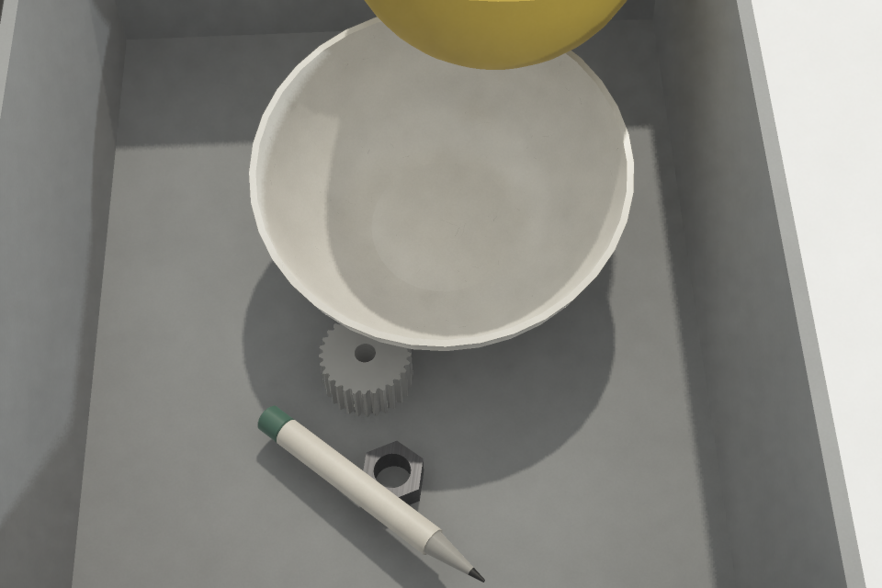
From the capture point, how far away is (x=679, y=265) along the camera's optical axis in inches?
27.93

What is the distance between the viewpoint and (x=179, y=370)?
2.245 feet

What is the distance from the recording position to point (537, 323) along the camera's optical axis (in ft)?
2.03

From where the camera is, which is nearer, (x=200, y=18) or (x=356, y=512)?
(x=356, y=512)

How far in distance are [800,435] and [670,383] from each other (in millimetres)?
175

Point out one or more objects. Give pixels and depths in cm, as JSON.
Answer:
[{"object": "marker", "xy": [362, 489], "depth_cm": 62.3}, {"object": "bowl", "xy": [438, 189], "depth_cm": 70.7}]

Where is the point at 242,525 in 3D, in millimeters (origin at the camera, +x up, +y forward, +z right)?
(-103, 643, -89)

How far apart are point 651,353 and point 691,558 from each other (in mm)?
103

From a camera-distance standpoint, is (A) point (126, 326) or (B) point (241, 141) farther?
(B) point (241, 141)

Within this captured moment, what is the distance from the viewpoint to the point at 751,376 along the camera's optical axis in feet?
1.90

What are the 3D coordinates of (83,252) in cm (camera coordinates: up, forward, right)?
(2.0, 67.4, -16.7)

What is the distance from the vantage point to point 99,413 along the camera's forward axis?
0.67 metres

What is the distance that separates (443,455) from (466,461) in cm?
1.1

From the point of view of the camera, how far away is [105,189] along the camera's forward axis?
0.72 meters

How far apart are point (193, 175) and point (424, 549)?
0.808 feet

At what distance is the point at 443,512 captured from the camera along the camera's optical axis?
0.65 m

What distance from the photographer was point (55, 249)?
62.5 centimetres

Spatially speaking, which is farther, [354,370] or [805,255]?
[805,255]
